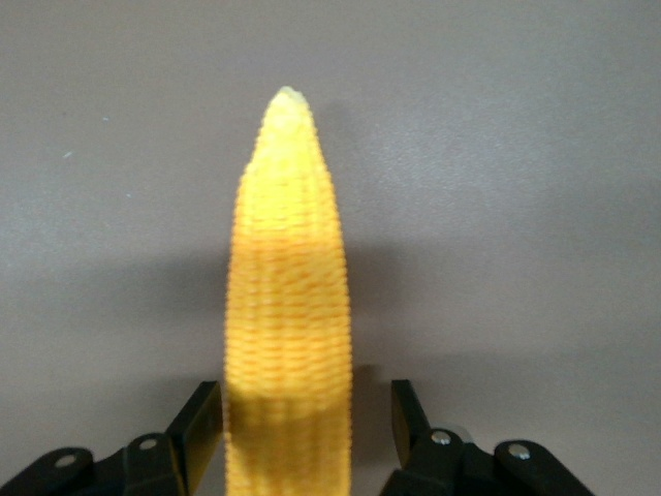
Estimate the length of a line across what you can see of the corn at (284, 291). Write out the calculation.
Physical size ≈ 4.4 cm
Opposite edges: (226, 291), (348, 291)
Size in pixels = 348 - 226 = 122 px
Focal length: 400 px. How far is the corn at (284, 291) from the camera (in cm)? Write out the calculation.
Depth = focal length × physical size / size in pixels = 400 × 4.4 / 122 = 14.4 cm
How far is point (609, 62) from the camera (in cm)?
15.6
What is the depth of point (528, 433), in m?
0.169
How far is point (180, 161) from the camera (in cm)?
17.3
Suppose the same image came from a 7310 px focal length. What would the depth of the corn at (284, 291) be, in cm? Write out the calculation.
Depth = focal length × physical size / size in pixels = 7310 × 4.4 / 122 = 263.6 cm
